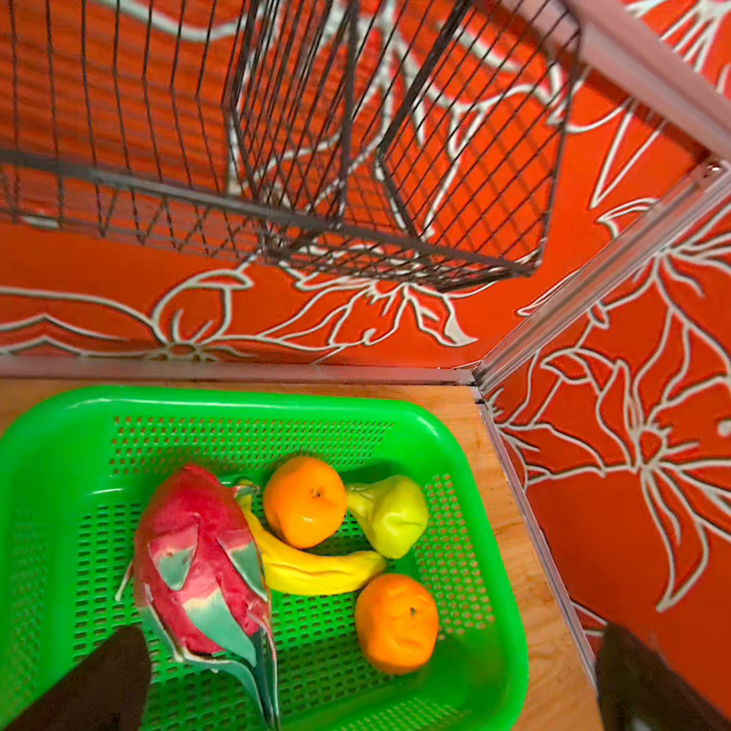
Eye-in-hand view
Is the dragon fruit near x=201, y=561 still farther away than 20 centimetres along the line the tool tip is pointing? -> no
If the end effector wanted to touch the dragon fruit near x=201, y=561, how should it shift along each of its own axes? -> left 10.8 centimetres / down 14.1 centimetres / forward 15.8 centimetres
